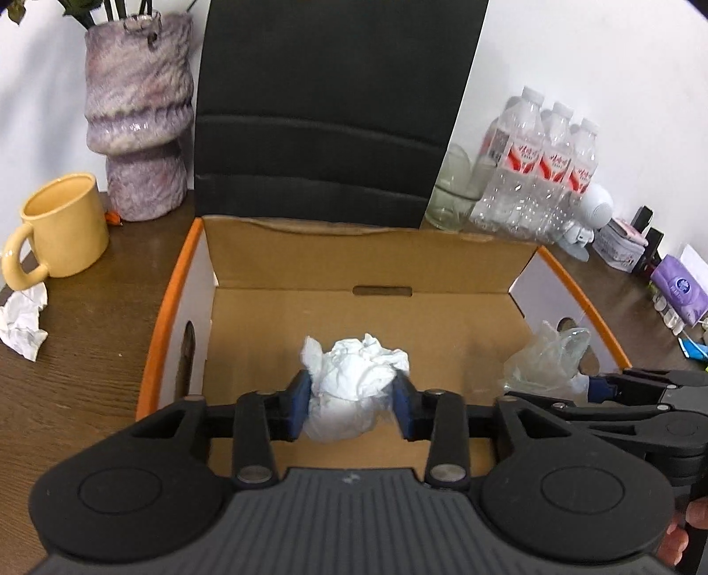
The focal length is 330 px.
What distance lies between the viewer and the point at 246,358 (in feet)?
0.76

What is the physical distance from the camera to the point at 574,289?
27.0 centimetres

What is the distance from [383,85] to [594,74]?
1.277 ft

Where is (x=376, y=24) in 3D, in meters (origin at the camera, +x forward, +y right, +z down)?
(0.223, 0.022, -0.248)

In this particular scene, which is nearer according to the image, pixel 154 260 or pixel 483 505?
pixel 483 505

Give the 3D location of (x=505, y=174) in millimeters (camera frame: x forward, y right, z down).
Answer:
(401, 213, -172)

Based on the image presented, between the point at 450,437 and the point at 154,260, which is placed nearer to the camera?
the point at 450,437

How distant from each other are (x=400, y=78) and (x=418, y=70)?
0.02 m

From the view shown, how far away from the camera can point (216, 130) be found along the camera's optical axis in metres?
0.27

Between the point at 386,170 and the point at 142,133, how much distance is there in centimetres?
25.9

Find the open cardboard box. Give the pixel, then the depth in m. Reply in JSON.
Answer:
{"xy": [522, 266], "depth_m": 0.328}

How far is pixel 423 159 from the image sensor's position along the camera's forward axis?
316mm

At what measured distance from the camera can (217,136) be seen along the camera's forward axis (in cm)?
27.7

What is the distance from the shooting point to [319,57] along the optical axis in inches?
9.54

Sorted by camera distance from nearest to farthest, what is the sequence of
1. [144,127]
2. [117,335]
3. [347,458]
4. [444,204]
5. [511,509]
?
[511,509] < [347,458] < [117,335] < [144,127] < [444,204]

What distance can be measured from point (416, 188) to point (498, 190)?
16.6 centimetres

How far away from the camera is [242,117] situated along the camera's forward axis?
270mm

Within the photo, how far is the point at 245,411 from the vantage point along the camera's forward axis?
8.7 centimetres
